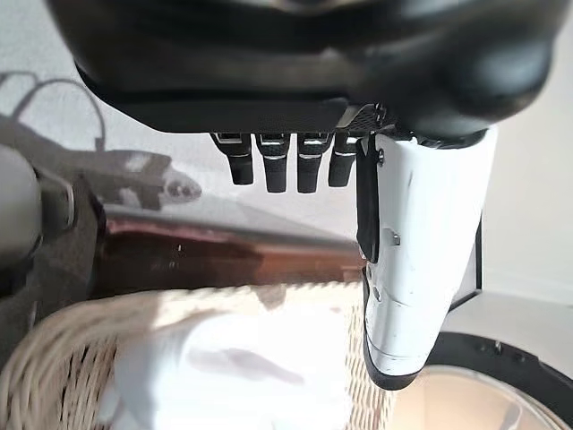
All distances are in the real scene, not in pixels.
the point at (235, 239)–the point at (486, 405) distance	0.420m
range the point at (122, 318) to the point at (488, 238)	1.629m
farther object (the point at (159, 279) | the point at (557, 109))	the point at (557, 109)
